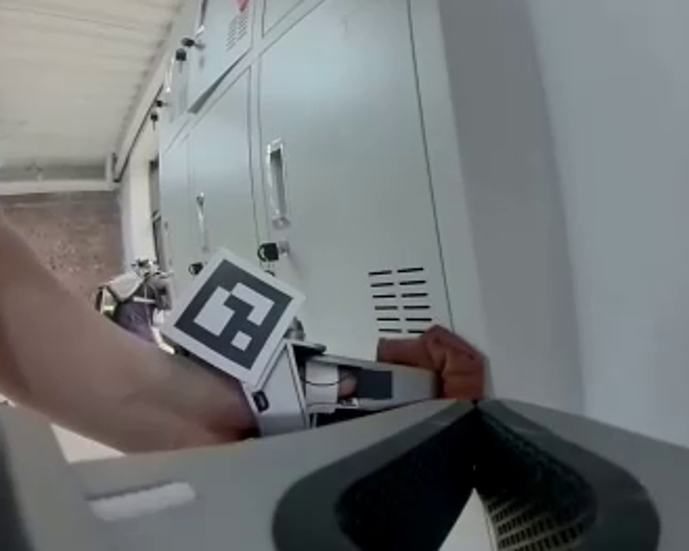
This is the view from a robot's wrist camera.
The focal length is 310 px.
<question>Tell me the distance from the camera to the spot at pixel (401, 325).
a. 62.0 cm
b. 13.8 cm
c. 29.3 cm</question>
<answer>c</answer>
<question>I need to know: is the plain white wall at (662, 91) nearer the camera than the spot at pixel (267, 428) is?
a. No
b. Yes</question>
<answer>a</answer>
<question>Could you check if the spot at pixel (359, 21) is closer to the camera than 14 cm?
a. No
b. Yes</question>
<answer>a</answer>
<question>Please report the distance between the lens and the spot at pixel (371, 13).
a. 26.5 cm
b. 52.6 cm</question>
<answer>a</answer>
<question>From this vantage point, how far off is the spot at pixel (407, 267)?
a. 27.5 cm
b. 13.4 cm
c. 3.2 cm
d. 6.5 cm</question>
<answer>a</answer>
